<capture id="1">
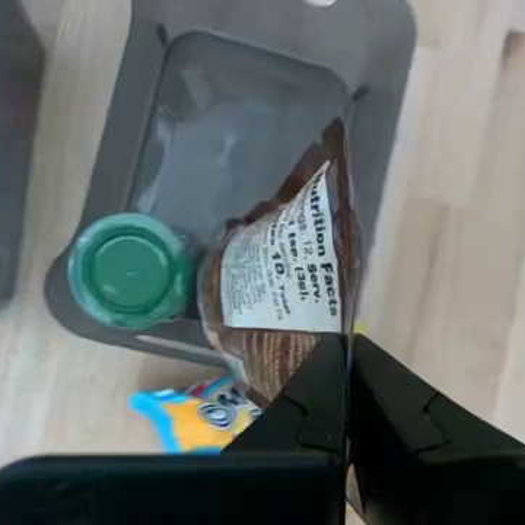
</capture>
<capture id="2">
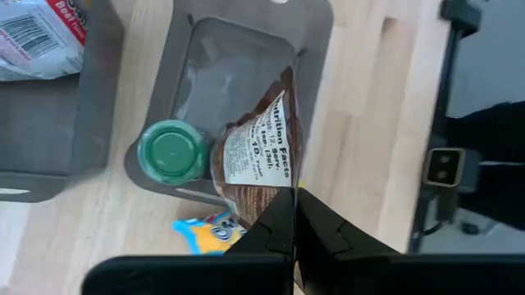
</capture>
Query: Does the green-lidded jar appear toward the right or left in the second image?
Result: left
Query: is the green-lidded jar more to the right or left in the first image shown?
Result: left
